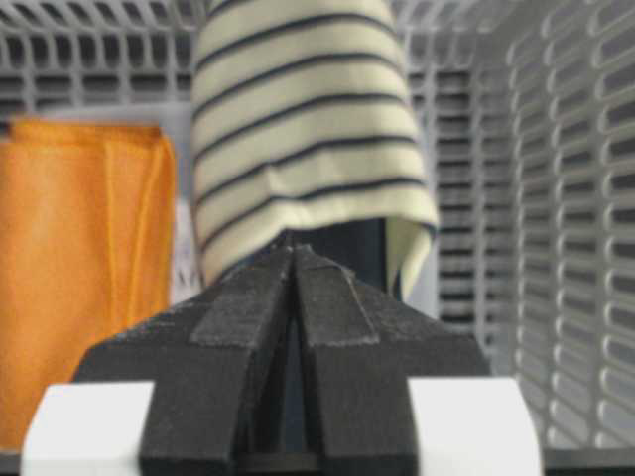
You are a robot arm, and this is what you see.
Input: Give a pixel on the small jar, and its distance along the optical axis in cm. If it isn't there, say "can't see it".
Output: can't see it
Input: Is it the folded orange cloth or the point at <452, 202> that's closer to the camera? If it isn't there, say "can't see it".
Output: The folded orange cloth.
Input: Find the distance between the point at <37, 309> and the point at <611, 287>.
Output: 28.6 cm.
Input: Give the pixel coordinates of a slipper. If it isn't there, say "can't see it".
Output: can't see it
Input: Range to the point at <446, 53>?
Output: 39.9 cm.
